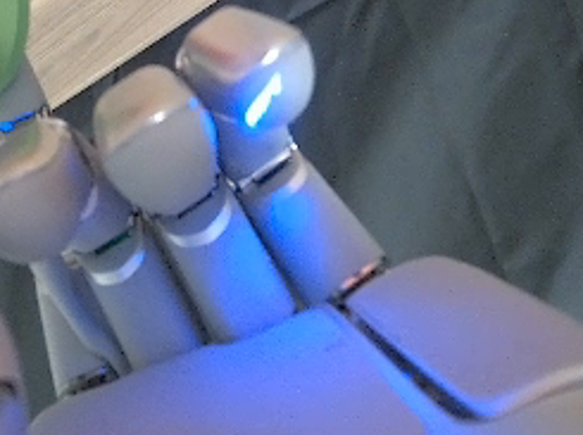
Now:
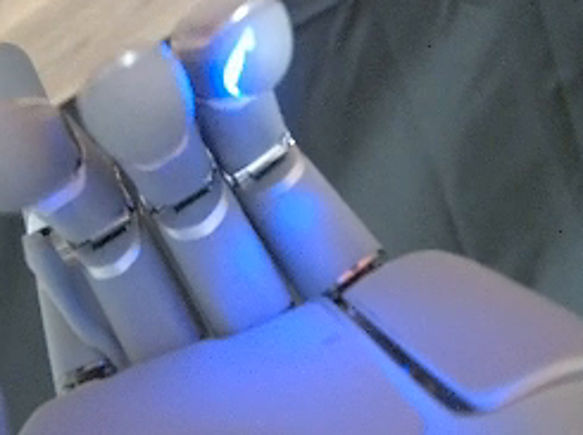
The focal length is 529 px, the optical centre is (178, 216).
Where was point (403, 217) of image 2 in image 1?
[422, 198]
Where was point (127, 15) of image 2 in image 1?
[140, 3]
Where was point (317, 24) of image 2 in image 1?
[332, 7]
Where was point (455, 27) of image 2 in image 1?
[474, 5]
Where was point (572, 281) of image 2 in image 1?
out of view
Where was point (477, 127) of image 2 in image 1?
[498, 106]
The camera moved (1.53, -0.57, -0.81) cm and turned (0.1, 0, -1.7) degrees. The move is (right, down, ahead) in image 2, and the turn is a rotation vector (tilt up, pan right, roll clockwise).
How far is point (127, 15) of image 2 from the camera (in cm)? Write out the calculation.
Same point in image 1: (140, 3)
Lens distortion: small, but non-square pixels can throw off triangulation
Estimated depth ≈ 45.0 cm
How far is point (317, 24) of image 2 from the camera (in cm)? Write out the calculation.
Same point in image 1: (332, 7)
Lens distortion: small, but non-square pixels can throw off triangulation
Estimated depth ≈ 48.2 cm
